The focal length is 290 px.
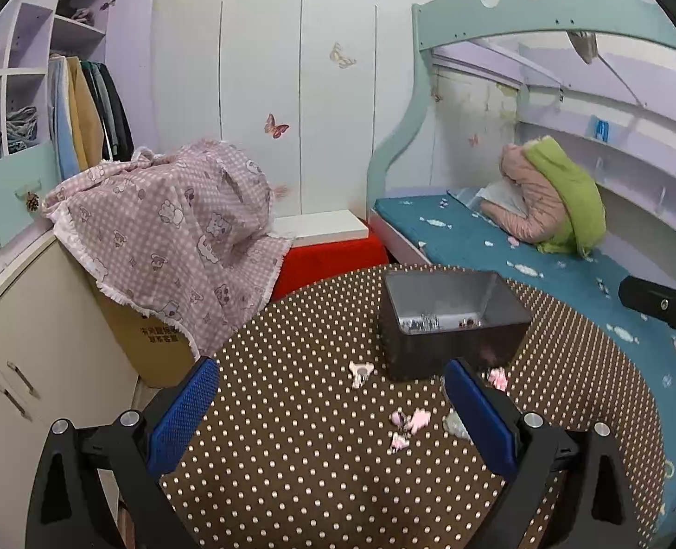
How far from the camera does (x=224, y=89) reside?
1.077 m

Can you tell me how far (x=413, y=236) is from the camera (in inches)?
47.73

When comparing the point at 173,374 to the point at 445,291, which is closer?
the point at 445,291

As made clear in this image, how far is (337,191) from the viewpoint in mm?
1522

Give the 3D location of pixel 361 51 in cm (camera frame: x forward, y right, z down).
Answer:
(113.6, 13.0, -115.4)

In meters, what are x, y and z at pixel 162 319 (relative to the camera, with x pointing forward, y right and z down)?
(0.765, -0.551, 0.140)

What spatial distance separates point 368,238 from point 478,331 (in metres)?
1.129

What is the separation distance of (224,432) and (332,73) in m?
1.506

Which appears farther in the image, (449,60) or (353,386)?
(449,60)

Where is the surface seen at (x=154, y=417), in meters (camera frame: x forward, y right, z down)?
(0.064, -0.055, 0.043)

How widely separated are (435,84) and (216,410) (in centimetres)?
176.4

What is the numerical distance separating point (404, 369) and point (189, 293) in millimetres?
671

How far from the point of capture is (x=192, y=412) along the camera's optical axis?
0.083 m

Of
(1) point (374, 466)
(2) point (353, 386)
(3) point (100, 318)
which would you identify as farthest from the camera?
(3) point (100, 318)

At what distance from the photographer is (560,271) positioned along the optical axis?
0.956 metres

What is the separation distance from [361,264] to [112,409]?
4.124 ft

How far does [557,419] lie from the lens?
19.1cm

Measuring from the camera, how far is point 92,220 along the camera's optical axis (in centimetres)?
57.3

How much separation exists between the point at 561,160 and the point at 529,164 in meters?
0.188

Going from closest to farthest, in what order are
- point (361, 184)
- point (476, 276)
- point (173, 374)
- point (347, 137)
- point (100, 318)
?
point (476, 276) < point (100, 318) < point (173, 374) < point (347, 137) < point (361, 184)

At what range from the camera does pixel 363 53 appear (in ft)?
3.743

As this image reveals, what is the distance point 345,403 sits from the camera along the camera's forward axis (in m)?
0.237

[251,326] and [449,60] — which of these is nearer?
[251,326]
